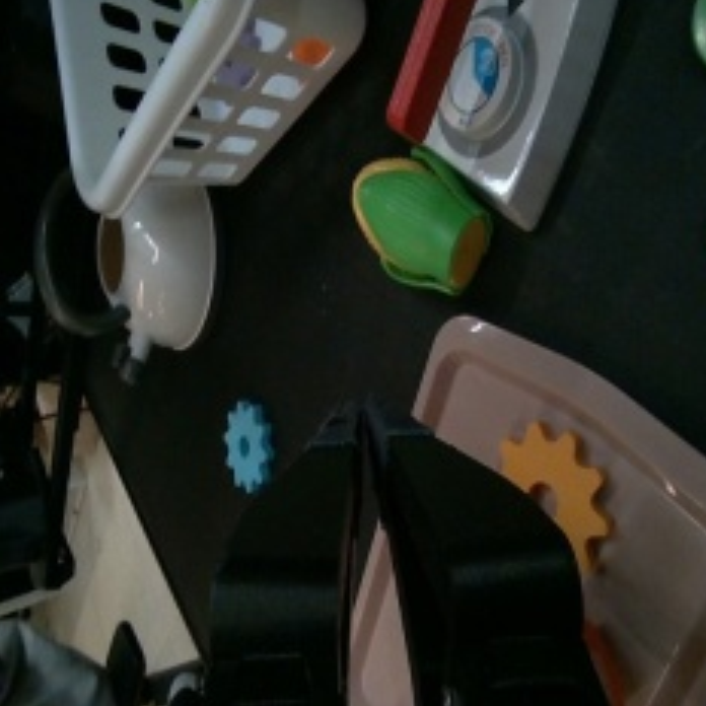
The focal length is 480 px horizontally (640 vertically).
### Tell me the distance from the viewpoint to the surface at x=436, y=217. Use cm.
About 22 centimetres.

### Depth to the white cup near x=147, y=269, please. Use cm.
About 36 centimetres.

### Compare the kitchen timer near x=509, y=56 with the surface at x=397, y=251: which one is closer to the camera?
The kitchen timer near x=509, y=56.

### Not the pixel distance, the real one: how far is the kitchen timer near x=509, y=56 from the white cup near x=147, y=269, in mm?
About 279 millimetres.

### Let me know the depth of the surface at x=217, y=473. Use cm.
About 41 centimetres.

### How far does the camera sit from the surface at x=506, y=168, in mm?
About 211 millimetres.

